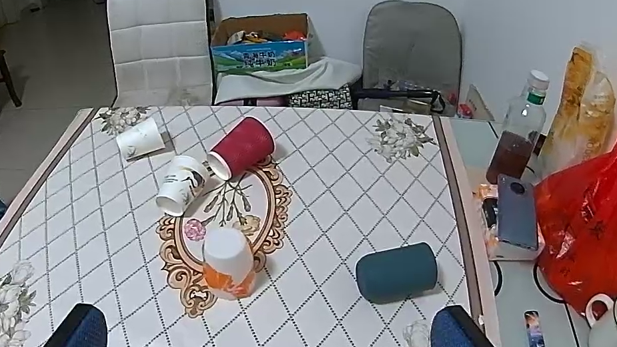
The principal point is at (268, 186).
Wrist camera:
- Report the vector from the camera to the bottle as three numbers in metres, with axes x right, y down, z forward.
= [0.456, -0.113, 0.665]
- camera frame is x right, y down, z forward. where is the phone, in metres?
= [0.441, 0.036, 0.649]
